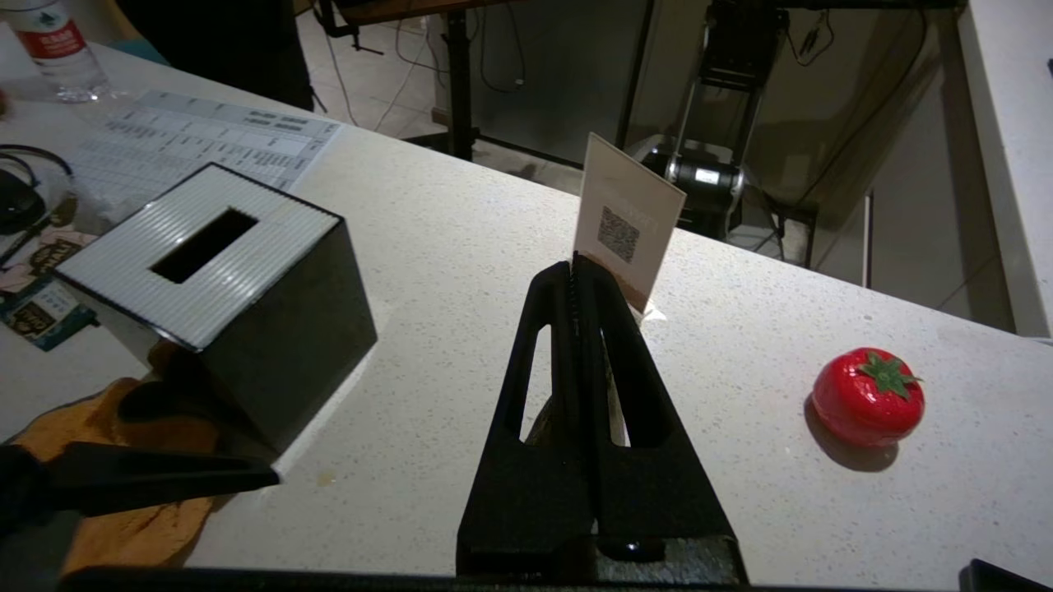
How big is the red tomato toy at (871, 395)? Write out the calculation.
Physical size ~ 7.9 cm
Edges: (834, 433), (904, 363)
Size in pixels = sqrt((904 - 834)**2 + (433 - 363)**2) = 99 px
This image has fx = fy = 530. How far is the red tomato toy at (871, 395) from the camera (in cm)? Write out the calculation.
Depth = focal length * physical size / size in pixels = 530 * 7.9 / 99 = 42.3 cm
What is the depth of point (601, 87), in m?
1.548
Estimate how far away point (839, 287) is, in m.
0.562
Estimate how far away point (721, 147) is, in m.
1.603
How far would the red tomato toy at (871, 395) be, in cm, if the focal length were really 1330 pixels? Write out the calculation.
Depth = focal length * physical size / size in pixels = 1330 * 7.9 / 99 = 106.1 cm
